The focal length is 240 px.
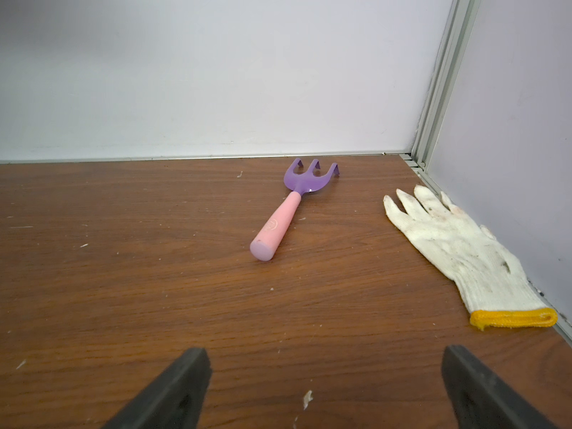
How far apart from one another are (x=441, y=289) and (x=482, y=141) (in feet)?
0.88

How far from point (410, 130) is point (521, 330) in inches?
16.25

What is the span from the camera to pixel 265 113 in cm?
46.6

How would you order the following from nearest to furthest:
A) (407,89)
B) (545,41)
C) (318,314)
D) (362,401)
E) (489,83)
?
(362,401) < (318,314) < (545,41) < (489,83) < (407,89)

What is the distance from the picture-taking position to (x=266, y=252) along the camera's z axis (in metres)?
0.26

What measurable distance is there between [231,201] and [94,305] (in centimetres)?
18.4

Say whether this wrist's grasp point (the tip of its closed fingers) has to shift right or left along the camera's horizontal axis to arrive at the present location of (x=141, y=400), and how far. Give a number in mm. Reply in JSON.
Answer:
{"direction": "left", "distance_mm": 54}

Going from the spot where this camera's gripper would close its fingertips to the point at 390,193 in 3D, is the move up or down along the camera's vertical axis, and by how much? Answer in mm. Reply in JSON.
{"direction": "up", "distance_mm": 84}

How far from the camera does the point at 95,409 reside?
0.578 ft

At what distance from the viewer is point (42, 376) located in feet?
0.64

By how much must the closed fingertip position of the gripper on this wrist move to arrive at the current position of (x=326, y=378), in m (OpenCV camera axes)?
(0.019, 0.064, 0.084)

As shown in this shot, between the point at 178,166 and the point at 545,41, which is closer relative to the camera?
the point at 545,41

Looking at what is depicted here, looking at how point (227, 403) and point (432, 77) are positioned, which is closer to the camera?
point (227, 403)

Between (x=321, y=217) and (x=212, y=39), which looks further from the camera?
(x=212, y=39)

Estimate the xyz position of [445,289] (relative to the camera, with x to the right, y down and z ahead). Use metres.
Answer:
(0.167, 0.073, 0.232)

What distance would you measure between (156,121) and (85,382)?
0.39 m

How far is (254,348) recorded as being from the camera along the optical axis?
199 millimetres

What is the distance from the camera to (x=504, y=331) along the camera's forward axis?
0.640 feet

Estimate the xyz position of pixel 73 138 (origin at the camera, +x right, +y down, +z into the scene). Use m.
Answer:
(-0.367, -0.124, 0.472)

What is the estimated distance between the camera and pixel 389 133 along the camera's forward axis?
0.50 metres

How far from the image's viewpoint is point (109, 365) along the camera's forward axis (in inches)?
7.78

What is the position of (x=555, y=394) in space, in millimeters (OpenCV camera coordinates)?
(204, 128, 158)

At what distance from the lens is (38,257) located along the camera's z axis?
291 millimetres

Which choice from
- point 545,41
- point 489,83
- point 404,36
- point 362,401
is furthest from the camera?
point 404,36

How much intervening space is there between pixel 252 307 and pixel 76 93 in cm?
45.6

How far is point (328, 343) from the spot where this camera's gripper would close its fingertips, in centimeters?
11.7

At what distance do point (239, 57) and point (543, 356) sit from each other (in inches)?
20.61
